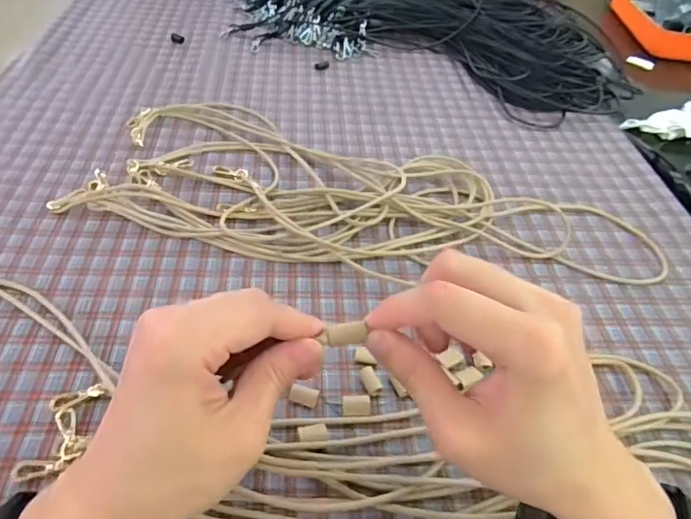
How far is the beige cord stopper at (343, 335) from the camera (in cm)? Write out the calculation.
Edges: (318, 338), (368, 331)
Real span ≈ 2.6 cm
Span in pixels = sqrt((368 - 318)^2 + (338 - 331)^2) = 50 px
Focal length ≈ 520 px
Depth = focal length * real span / span in pixels = 520 * 2.6 / 50 = 27.0 cm
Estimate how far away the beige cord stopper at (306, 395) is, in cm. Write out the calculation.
Edges: (289, 391), (318, 400)
Real span ≈ 2.2 cm
Span in pixels = sqrt((318 - 289)^2 + (400 - 391)^2) = 30 px
Depth = focal length * real span / span in pixels = 520 * 2.2 / 30 = 38.1 cm
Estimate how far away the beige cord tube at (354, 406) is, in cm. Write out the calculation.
Edges: (341, 406), (371, 406)
Real span ≈ 2.2 cm
Span in pixels = 371 - 341 = 30 px
Depth = focal length * real span / span in pixels = 520 * 2.2 / 30 = 38.1 cm
